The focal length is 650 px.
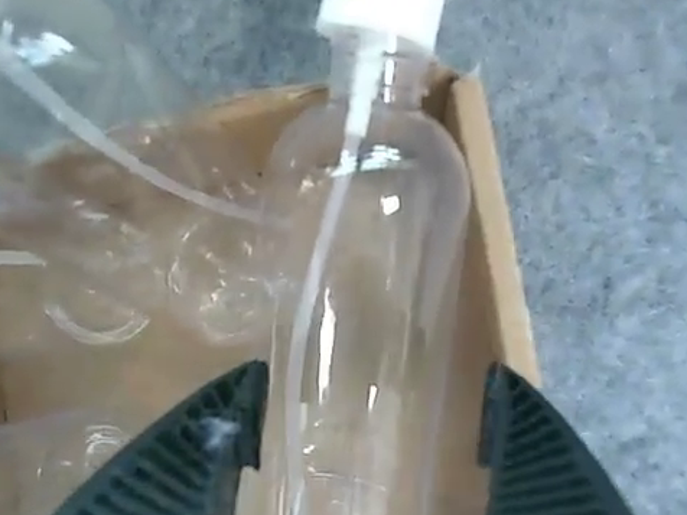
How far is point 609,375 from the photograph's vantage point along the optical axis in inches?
6.25

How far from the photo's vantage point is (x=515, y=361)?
4.94 inches

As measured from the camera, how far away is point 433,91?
0.137 m

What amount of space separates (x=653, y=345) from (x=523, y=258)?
0.036 metres

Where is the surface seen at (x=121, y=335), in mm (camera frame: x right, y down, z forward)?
(-62, 22, 181)

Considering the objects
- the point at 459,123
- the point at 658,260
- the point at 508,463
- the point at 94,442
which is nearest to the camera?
the point at 508,463

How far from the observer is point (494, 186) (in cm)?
12.6

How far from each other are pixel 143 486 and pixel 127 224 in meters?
0.098

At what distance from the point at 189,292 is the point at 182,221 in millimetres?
19

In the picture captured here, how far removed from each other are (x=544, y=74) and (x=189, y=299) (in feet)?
0.359

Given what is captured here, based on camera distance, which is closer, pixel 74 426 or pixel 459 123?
pixel 459 123

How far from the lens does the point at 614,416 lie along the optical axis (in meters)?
0.158

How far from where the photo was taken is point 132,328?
180 mm

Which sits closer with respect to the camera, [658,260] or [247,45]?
[658,260]

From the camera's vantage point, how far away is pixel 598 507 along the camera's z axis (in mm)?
88

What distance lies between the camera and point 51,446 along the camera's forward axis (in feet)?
0.604

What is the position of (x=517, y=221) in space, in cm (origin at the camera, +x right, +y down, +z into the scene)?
(4.4, -0.9, 16.7)
